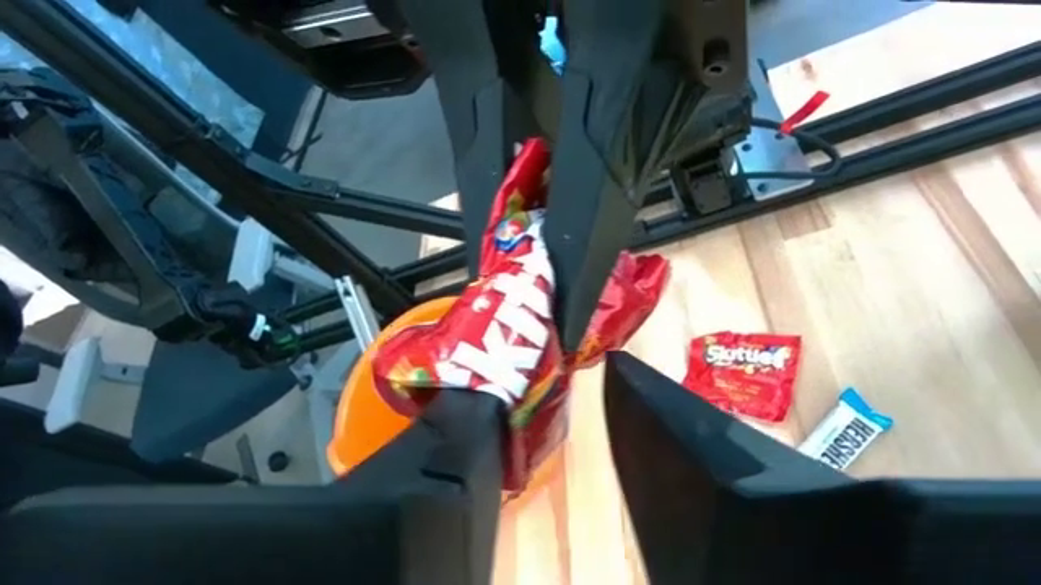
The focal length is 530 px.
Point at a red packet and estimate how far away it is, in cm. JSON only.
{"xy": [742, 366], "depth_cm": 41.4}
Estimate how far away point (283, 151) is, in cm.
302.0
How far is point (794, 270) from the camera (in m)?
0.443
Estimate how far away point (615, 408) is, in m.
0.095
